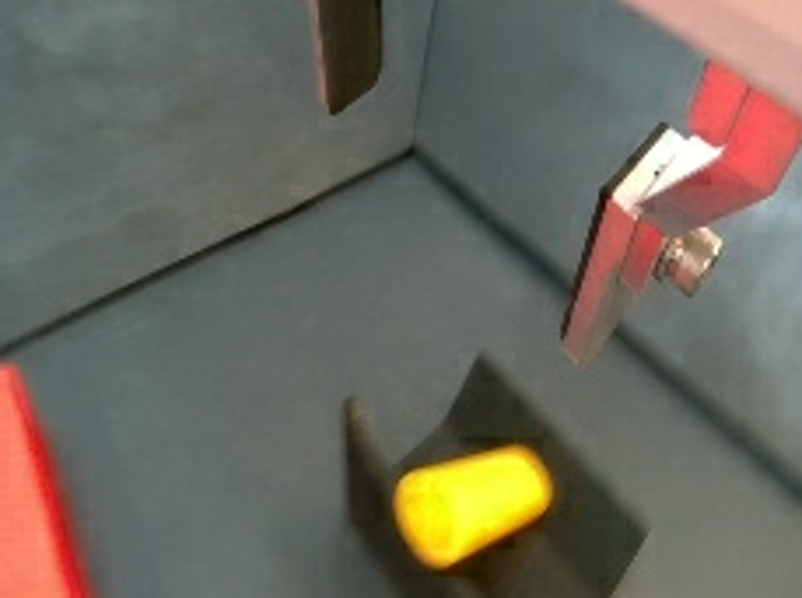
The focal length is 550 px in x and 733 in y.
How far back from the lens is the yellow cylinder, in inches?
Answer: Approximately 8.8 in
